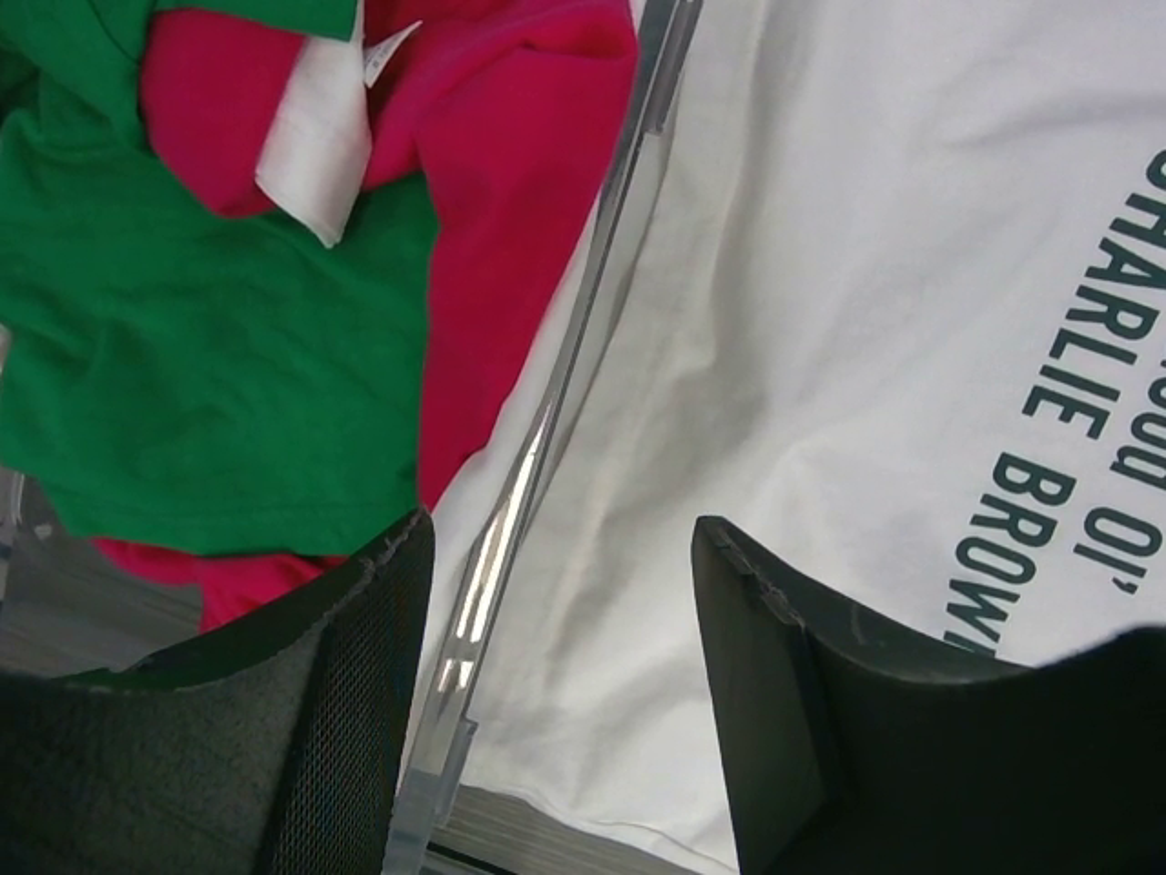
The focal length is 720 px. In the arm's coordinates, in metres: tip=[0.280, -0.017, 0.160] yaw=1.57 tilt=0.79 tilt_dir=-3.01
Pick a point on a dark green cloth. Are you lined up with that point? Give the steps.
Dark green cloth: at (212, 381)
Spot straight below the gripper: (618, 451)
Offset right in the image: about -0.156 m
Offset up in the image: about 0.029 m
Image right, in the arm's axes = (cos(yaw), sin(yaw)) = (cos(1.57), sin(1.57)) = (0.001, 1.000)
Image up, in the arm's axes = (-sin(yaw), cos(yaw)) = (-1.000, 0.001)
Move = offset right * image right + offset up * image up = -0.156 * (0.001, 1.000) + 0.029 * (-1.000, 0.001) = (-0.029, -0.156) m
Target = tip + move = (0.280, -0.017) + (-0.029, -0.156) = (0.251, -0.173) m
Distance to move = sqrt((-0.029)^2 + (-0.156)^2) = 0.159 m
Lined up (within 0.02 m)? 0.159 >= 0.02, so no
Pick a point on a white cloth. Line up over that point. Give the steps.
White cloth: at (900, 181)
Spot straight below the gripper: (618, 451)
Offset right in the image: about 0.106 m
Offset up in the image: about 0.105 m
Image right, in the arm's axes = (cos(yaw), sin(yaw)) = (cos(1.57), sin(1.57)) = (0.001, 1.000)
Image up, in the arm's axes = (-sin(yaw), cos(yaw)) = (-1.000, 0.001)
Move = offset right * image right + offset up * image up = 0.106 * (0.001, 1.000) + 0.105 * (-1.000, 0.001) = (-0.105, 0.106) m
Target = tip + move = (0.280, -0.017) + (-0.105, 0.106) = (0.175, 0.089) m
Distance to move = sqrt((-0.105)^2 + 0.106^2) = 0.149 m
Lined up already (within 0.02 m)? 0.149 >= 0.02, so no
